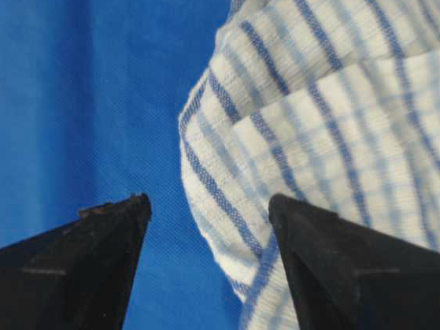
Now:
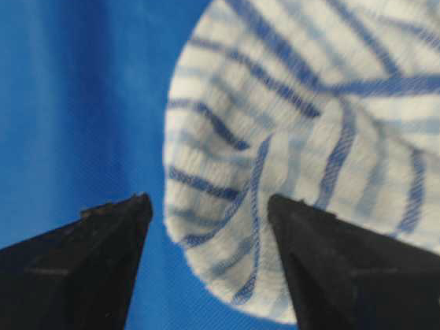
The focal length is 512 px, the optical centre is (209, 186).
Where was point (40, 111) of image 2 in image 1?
hidden
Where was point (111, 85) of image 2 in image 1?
hidden
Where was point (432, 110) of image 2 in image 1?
hidden
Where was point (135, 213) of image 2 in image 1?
on the gripper
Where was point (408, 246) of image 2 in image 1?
on the gripper
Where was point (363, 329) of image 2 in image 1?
on the gripper
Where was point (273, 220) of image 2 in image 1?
on the gripper
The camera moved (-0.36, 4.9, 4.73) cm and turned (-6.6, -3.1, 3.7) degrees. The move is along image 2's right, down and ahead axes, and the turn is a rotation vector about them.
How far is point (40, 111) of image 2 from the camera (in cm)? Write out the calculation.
Match in image 1: hidden, so can't triangulate
Estimated depth ≈ 21.2 cm
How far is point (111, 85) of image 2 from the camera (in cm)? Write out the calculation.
Match in image 1: hidden, so can't triangulate
Estimated depth ≈ 21.0 cm
